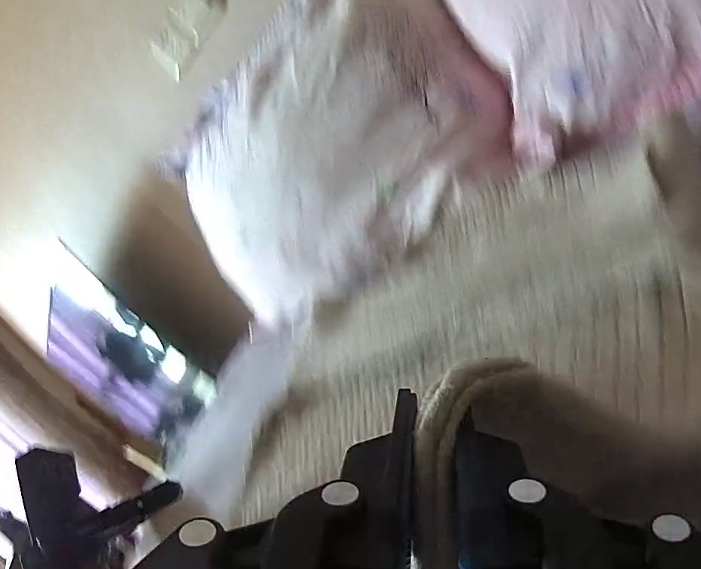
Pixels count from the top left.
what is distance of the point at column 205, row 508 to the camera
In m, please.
0.503 meters.
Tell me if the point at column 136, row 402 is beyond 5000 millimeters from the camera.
No.
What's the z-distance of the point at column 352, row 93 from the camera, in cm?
48.0 centimeters.
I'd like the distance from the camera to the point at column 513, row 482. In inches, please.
3.1 inches.
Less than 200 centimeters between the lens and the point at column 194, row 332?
Yes.
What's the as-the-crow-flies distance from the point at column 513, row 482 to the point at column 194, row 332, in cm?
131.1 centimeters.
